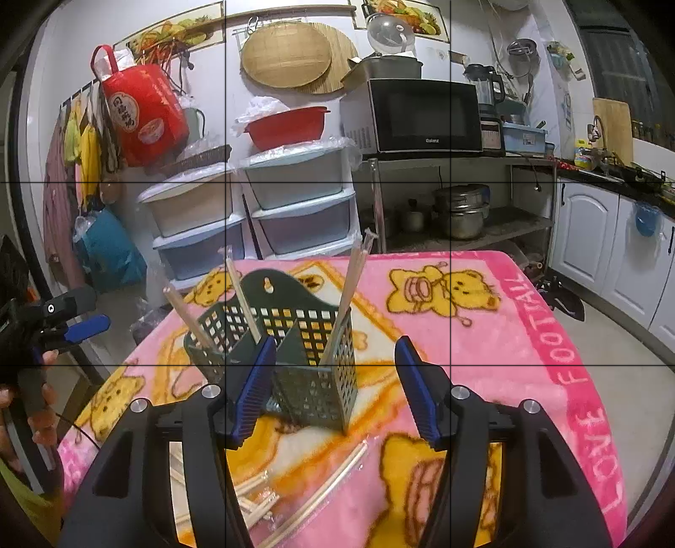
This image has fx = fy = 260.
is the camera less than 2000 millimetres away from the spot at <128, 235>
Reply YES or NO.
YES
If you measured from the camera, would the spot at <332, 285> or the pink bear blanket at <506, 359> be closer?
the pink bear blanket at <506, 359>
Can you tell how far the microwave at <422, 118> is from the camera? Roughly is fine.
about 686 millimetres
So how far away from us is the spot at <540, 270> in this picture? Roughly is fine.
about 1098 millimetres
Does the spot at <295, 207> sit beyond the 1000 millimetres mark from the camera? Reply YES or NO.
NO
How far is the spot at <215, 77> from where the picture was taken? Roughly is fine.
about 754 millimetres
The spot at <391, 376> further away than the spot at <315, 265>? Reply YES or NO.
NO
